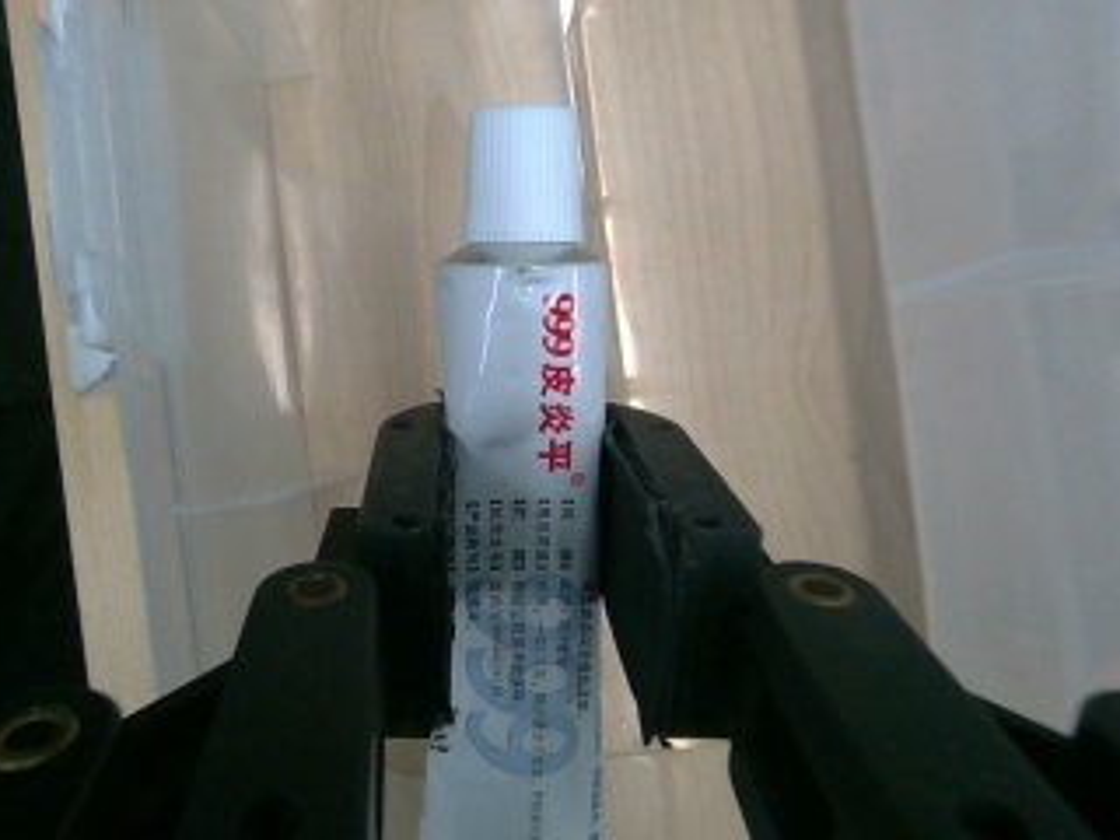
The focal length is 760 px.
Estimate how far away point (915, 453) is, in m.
0.219
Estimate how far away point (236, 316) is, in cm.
22.4
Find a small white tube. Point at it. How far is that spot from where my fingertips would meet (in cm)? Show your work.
Where the fingertips would meet: pixel (520, 463), depth ≈ 11.2 cm
Small white tube: pixel (516, 754), depth ≈ 9.6 cm
Ahead = object depth - fingertip depth = 9.6 - 11.2 = -1.6 cm
Right of the fingertips ≈ -0.2 cm
Down from the fingertips ≈ 3.6 cm
Total distance = √(ahead² + right² + down²) = √((-1.6)² + (-0.2)² + 3.6²) = 3.9 cm
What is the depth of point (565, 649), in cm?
9.5
